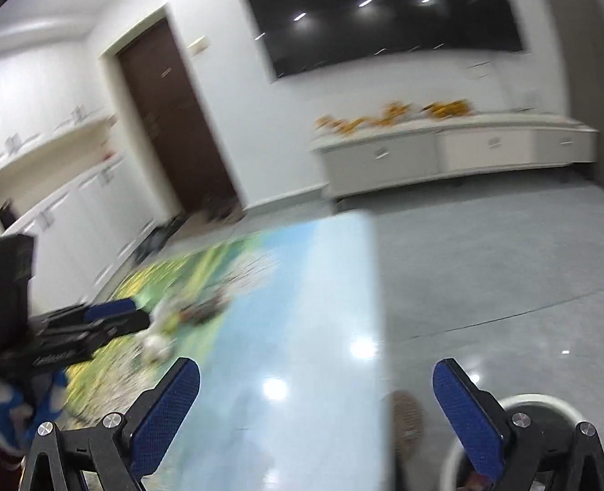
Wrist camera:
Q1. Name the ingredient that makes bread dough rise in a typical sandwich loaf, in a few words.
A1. yeast

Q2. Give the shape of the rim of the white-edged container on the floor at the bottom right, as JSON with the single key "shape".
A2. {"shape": "round"}

Q3. Estimate the camera's range to the surface at [96, 207]. I need it in meters. Number only.
A3. 1.82

Q4. Find the depth of the shoe seen at [407, 419]. I need it in meters. Number only.
A4. 0.49

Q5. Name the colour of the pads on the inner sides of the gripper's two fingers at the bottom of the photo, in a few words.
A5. dark blue

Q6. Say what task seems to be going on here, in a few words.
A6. handling small items on a table

